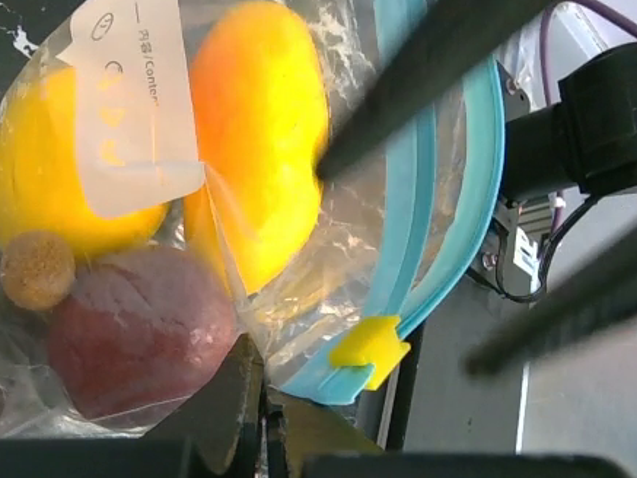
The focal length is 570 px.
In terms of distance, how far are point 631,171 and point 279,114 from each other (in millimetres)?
304

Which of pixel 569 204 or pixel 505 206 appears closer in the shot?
pixel 505 206

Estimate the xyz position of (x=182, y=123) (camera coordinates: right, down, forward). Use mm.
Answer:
(-35, -30, 146)

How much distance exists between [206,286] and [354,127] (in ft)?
0.236

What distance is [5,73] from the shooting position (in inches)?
9.13

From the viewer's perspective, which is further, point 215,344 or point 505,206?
point 505,206

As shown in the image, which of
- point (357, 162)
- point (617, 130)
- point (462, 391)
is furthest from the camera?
point (462, 391)

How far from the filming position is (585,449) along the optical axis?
1.610ft

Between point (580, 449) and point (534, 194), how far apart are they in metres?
0.224

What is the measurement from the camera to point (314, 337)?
0.395 ft

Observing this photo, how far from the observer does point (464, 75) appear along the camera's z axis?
0.299 feet

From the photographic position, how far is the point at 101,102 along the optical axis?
15.4cm

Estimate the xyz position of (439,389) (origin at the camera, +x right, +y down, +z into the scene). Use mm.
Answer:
(80, 100, 376)

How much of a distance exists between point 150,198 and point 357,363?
7.6 centimetres

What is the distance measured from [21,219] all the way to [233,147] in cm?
6.9

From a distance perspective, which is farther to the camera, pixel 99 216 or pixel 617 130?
pixel 617 130

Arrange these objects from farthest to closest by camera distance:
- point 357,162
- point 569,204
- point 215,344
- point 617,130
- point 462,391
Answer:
point 569,204, point 462,391, point 617,130, point 215,344, point 357,162

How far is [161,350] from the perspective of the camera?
0.147 meters

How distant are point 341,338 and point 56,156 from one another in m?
0.098

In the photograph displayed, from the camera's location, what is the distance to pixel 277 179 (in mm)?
145

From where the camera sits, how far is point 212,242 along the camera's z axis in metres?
0.150

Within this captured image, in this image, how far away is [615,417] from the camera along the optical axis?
0.542 metres

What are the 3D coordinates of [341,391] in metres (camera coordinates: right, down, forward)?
(0.004, 0.028, 0.103)
